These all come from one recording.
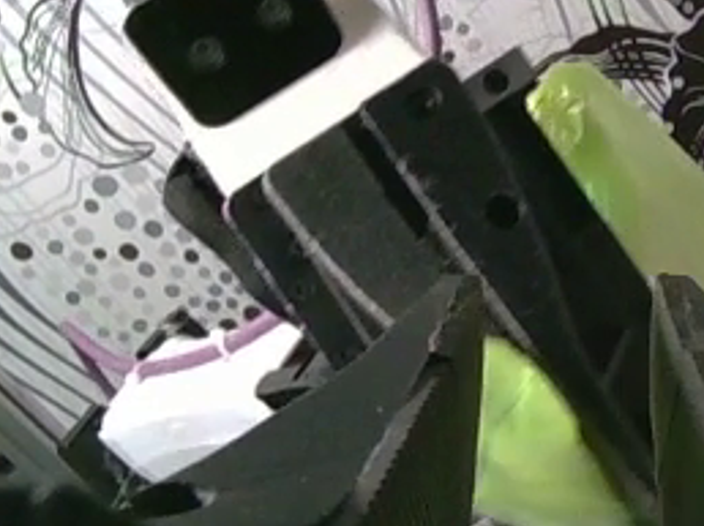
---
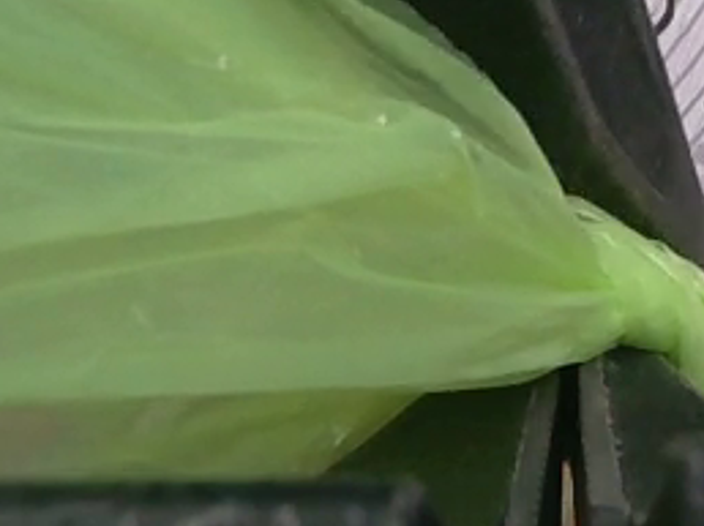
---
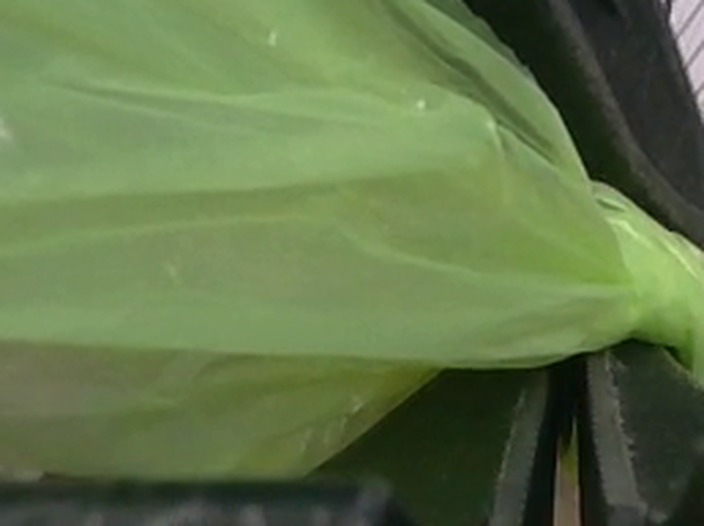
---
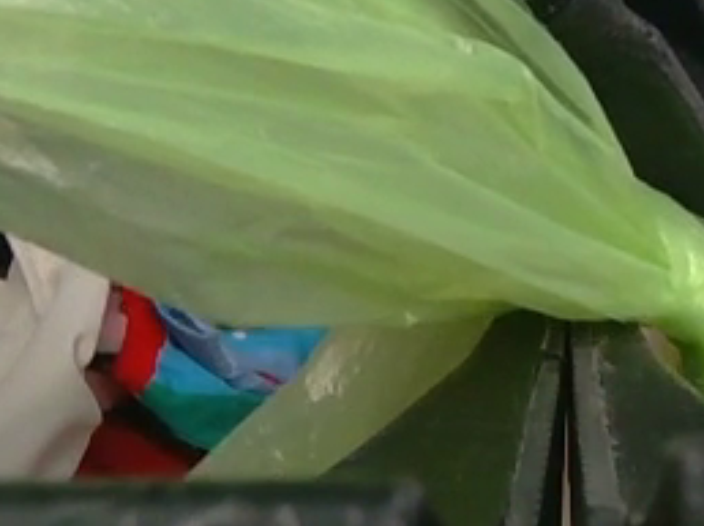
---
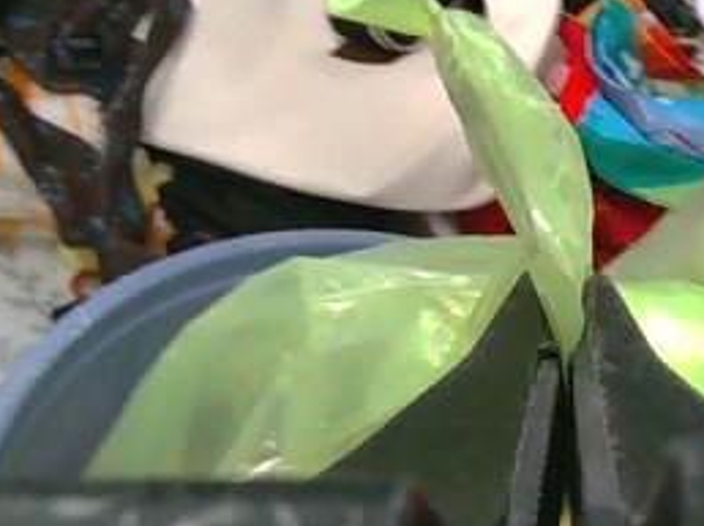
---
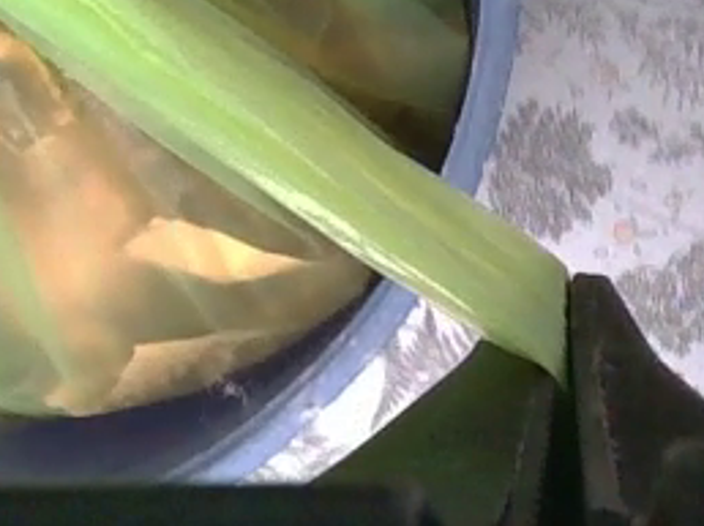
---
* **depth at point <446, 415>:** 9.4 cm
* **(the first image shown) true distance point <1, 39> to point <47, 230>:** 15.3 cm
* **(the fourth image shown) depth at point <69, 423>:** 60.3 cm
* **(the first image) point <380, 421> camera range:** 9.4 cm
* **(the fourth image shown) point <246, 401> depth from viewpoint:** 69.1 cm
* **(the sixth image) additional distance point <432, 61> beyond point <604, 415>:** 14.1 cm
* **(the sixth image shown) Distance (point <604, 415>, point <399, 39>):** 15.3 cm
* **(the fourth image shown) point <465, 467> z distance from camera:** 8.2 cm
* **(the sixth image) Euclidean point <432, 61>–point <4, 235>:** 9.1 cm
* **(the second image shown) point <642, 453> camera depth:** 8.2 cm
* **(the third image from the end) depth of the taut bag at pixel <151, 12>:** 9.6 cm
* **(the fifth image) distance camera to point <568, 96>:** 73.2 cm
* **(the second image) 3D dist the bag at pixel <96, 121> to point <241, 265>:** 1.6 cm
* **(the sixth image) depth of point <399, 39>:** 23.0 cm
